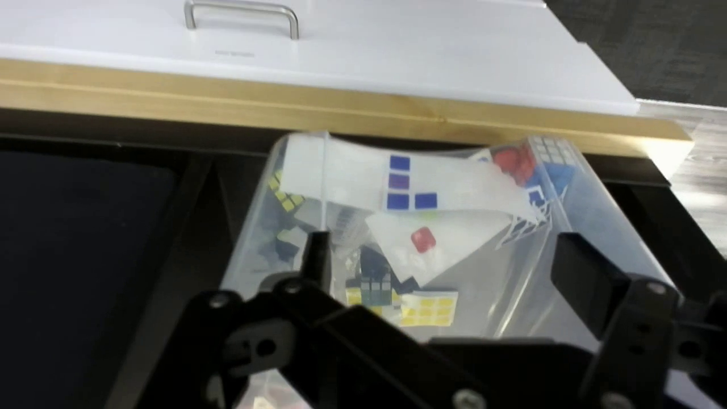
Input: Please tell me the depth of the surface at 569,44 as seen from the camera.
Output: 493 millimetres
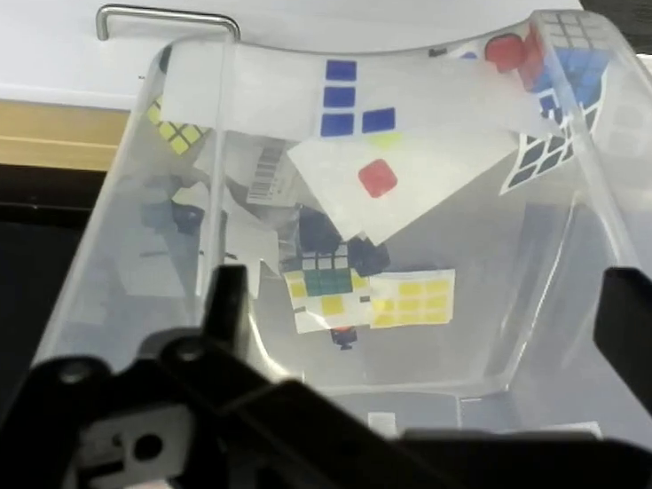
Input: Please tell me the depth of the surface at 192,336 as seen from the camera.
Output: 117 millimetres
